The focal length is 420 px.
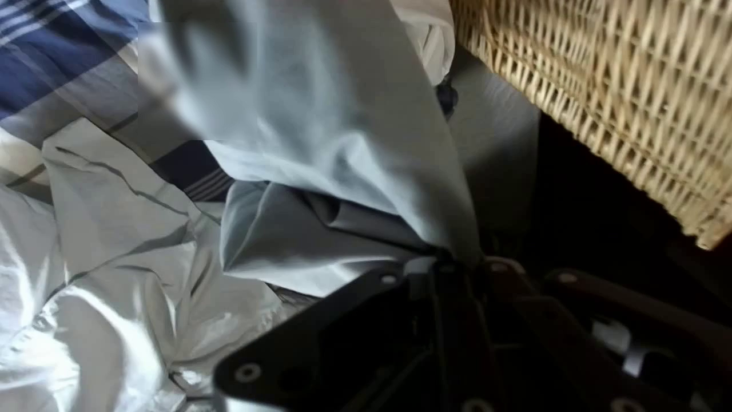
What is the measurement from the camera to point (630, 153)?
0.381m

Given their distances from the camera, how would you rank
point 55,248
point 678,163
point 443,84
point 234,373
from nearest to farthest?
point 234,373, point 678,163, point 55,248, point 443,84

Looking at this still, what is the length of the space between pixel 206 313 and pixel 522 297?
61.6 centimetres

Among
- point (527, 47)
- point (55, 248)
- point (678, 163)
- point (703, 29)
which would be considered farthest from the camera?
point (55, 248)

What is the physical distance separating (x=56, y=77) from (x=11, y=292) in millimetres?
264

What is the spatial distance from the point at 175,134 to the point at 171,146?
0.021 m

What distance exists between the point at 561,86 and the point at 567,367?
1.298 ft

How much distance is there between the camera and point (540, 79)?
17.27 inches

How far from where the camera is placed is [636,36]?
0.308 m

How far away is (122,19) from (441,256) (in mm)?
519

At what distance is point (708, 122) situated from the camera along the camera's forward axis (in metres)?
0.297

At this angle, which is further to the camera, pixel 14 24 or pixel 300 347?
pixel 14 24

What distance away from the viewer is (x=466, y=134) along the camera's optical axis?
90.4 centimetres

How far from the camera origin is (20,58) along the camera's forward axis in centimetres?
46.9

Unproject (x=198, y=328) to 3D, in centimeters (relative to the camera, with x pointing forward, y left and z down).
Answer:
(63.1, 25.7, 18.1)

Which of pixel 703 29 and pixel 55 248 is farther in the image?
pixel 55 248

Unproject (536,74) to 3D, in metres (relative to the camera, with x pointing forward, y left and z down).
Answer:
(0.438, -0.174, -0.139)

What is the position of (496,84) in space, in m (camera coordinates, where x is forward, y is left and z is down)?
(0.833, -0.251, -0.246)

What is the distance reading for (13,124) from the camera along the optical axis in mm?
508

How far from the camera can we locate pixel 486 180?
106.5cm

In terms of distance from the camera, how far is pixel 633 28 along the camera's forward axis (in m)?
0.308

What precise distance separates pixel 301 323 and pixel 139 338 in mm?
566

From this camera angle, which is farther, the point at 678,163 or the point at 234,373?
the point at 678,163
